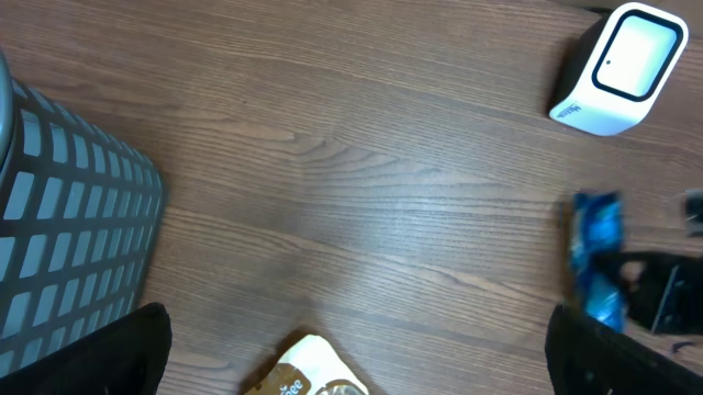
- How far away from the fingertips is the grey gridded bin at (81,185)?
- ~241 mm
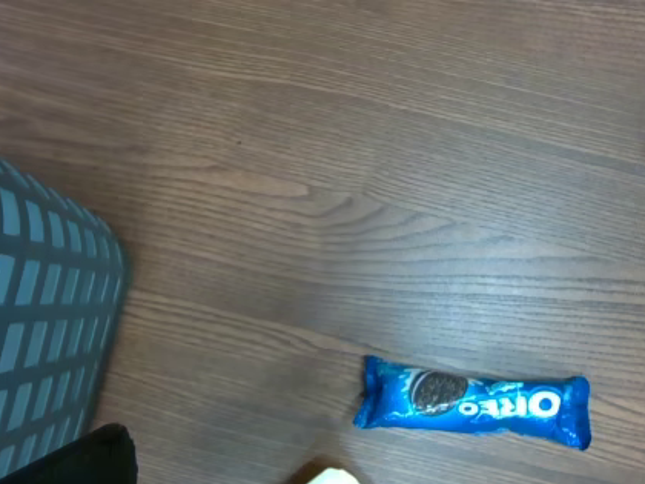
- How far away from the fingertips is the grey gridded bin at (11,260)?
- ~236 mm
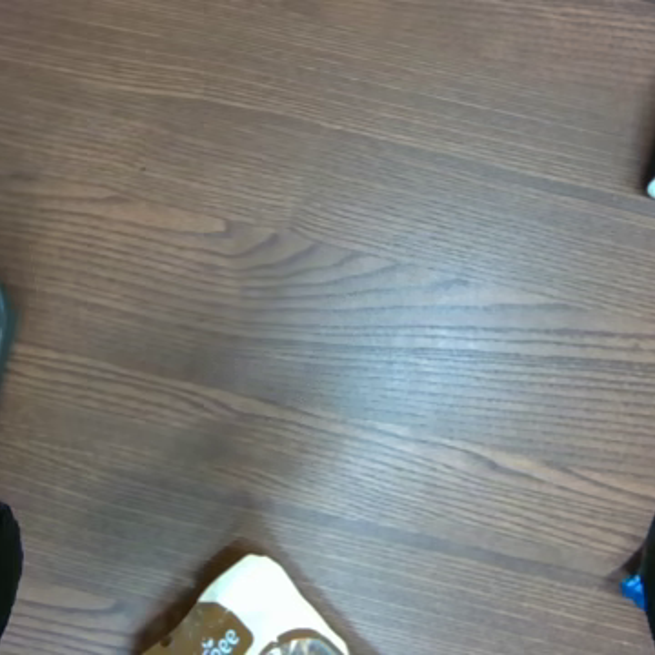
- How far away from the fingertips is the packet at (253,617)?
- ~345 mm
